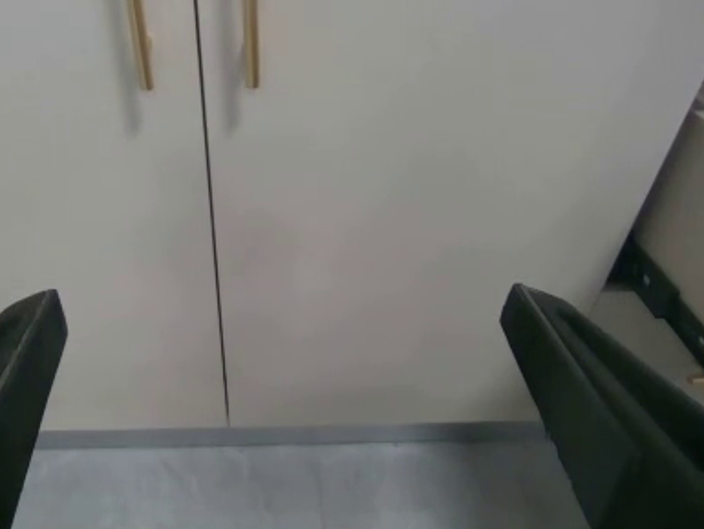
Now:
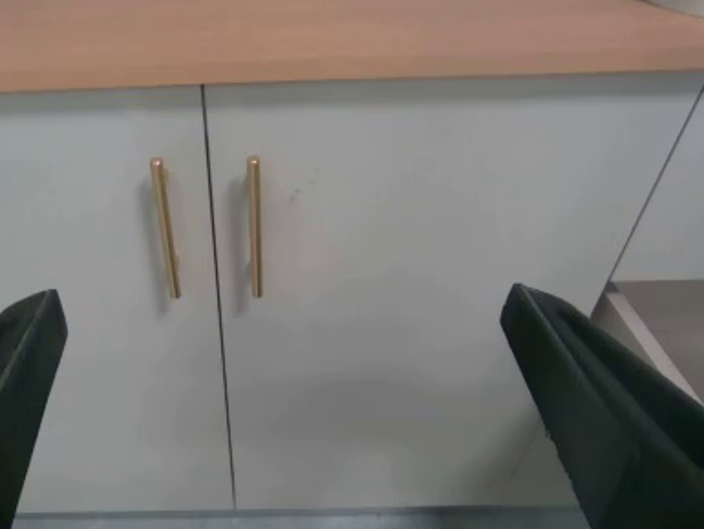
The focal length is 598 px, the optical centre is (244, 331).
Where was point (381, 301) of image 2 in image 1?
[410, 108]
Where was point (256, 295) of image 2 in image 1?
[251, 88]
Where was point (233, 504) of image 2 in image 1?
[226, 421]
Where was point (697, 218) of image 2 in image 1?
out of view
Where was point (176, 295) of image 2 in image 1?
[147, 87]
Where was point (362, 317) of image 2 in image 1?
[386, 135]
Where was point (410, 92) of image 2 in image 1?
out of view
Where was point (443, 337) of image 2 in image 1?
[485, 170]
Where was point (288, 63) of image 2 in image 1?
out of view
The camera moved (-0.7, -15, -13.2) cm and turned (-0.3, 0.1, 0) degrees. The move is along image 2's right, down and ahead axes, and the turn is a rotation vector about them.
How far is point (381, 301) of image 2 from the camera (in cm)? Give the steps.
Match in image 1: (410, 108)
Lens distortion: small
Without the rotation = (410, 108) rotated by (0.3, -0.1, 0) degrees = (409, 105)
Disparity in y = 105 − 301 = -196 px
Pixels from centre = 105 − 331 = -226 px
Depth = (focal length × move down − pixels from centre × move ahead) ÷ disparity = (598 × (-15) − (-226) × (-13.2)) ÷ (-196) = (-8970 − 2983.2) ÷ (-196) = -11953.2 ÷ (-196) = 61.0 cm
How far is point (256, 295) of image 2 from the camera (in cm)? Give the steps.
Match in image 1: (251, 88)
Lens distortion: small
Without the rotation = (251, 88) rotated by (0.3, -0.1, 0) degrees = (250, 84)
Disparity in y = 84 − 295 = -211 px
Pixels from centre = 84 − 331 = -247 px
Depth = (focal length × move down − pixels from centre × move ahead) ÷ disparity = (598 × (-15) − (-247) × (-13.2)) ÷ (-211) = (-8970 − 3260.4) ÷ (-211) = -12230.4 ÷ (-211) = 58.0 cm
